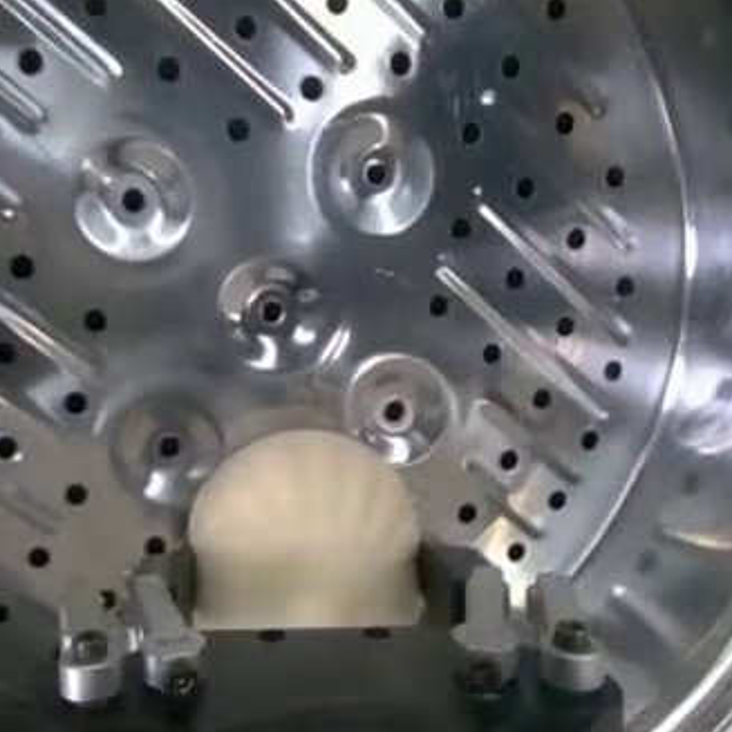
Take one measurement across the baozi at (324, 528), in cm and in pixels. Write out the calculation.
Actual size ≈ 6.8 cm
Edge pixels: (189, 534), (417, 525)
Apparent size = √((417 − 189)² + (534 − 525)²) = 228 px
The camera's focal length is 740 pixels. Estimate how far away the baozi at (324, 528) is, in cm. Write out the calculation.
Distance from the camera = focal length × actual size / apparent size = 740 × 6.8 / 228 = 22.1 cm
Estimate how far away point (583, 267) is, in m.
0.243
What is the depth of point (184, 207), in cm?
21.3
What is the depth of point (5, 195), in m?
0.203
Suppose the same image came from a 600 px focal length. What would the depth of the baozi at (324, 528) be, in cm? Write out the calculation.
Distance from the camera = focal length × actual size / apparent size = 600 × 6.8 / 228 = 17.9 cm
